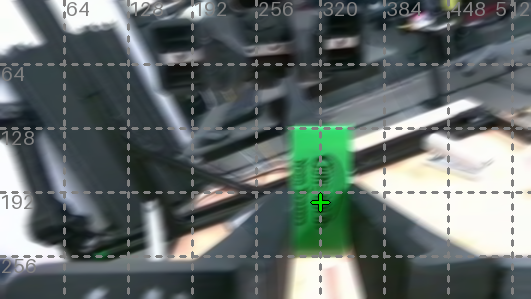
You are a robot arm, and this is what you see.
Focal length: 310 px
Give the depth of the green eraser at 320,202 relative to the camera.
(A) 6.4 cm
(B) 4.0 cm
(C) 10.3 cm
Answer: (C)
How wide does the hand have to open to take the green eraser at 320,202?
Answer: 1.8 cm
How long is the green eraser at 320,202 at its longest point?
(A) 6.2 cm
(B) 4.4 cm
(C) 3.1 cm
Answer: (B)
